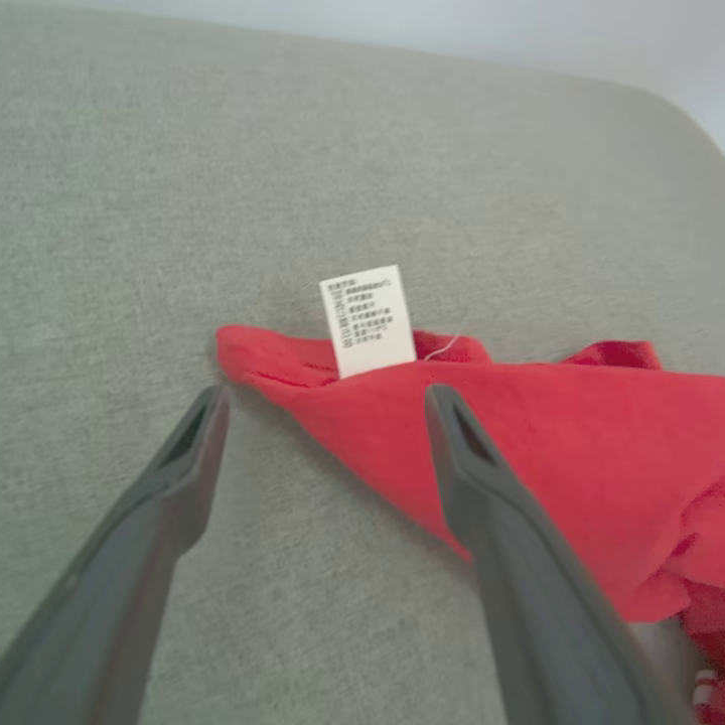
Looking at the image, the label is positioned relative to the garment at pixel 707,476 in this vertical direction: up.
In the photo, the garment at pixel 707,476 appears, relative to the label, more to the right.
